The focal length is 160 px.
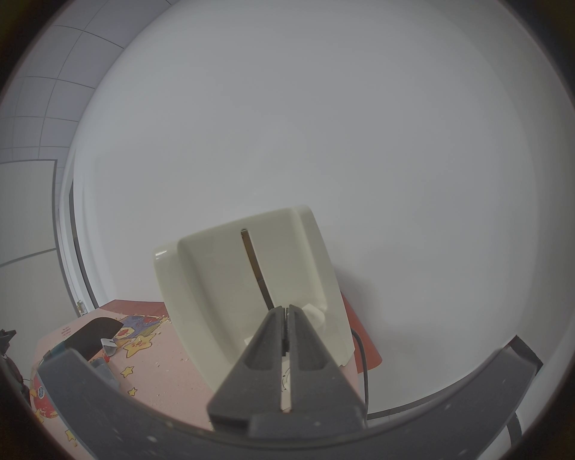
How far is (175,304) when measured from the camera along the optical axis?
0.067m

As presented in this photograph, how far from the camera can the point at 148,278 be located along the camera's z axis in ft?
1.427

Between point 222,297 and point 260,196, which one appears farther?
point 260,196

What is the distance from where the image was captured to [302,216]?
0.110 m

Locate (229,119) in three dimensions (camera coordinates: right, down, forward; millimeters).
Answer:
(-128, -246, 293)

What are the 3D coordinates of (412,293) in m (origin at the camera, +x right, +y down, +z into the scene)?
(0.263, 0.135, 0.257)

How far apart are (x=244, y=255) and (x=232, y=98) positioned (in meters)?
0.388

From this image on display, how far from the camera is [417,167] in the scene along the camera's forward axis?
0.745 feet

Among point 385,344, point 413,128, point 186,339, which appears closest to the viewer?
point 186,339

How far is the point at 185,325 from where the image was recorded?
0.222 ft

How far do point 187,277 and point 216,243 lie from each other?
25mm

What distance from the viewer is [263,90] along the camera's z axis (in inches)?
10.55

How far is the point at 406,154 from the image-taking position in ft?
0.751

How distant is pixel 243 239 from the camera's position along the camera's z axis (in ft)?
0.294

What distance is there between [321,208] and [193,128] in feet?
1.219

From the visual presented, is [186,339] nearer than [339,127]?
Yes

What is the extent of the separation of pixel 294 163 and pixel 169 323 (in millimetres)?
456

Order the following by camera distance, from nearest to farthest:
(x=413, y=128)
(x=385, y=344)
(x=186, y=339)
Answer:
(x=186, y=339), (x=413, y=128), (x=385, y=344)

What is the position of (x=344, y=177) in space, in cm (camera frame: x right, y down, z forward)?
(10.5, -9.4, 26.3)

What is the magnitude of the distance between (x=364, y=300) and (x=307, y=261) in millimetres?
259

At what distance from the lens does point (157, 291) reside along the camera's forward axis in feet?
1.423

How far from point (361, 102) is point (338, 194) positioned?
195 millimetres

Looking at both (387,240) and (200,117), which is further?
(200,117)
